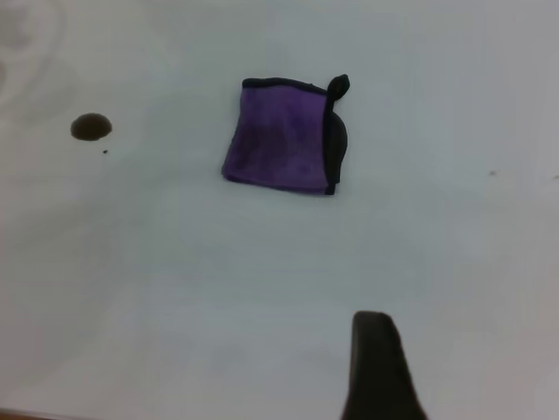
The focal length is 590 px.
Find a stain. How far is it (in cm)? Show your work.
Pixel: (91, 126)
Edge pixels: (71, 126), (111, 126)
Apparent size = 111 - 71 = 40 px
True size ≈ 4.0 cm
Distance = focal length × true size / apparent size = 590 × 4.0 / 40 = 59.0 cm
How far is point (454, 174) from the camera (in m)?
0.561
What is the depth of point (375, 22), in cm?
66.9
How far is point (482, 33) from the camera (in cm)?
65.8
